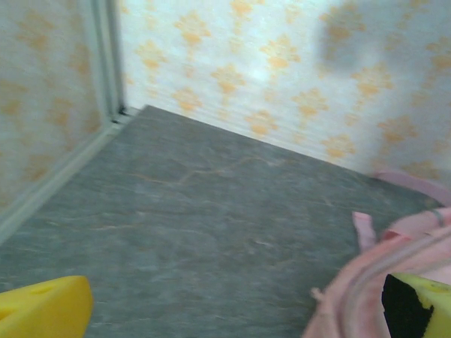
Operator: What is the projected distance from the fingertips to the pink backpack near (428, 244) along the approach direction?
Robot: 0.204 metres
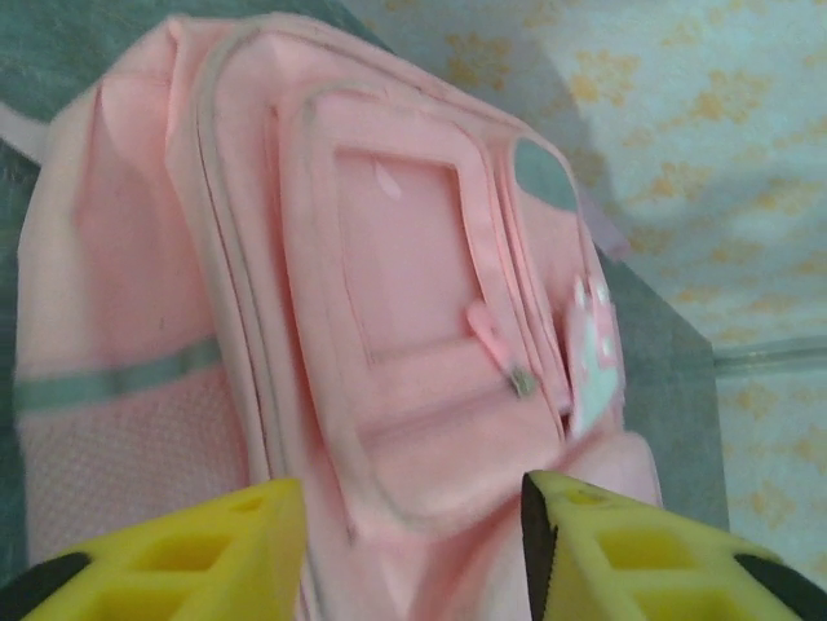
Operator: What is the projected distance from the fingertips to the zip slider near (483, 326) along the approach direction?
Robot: 0.114 metres
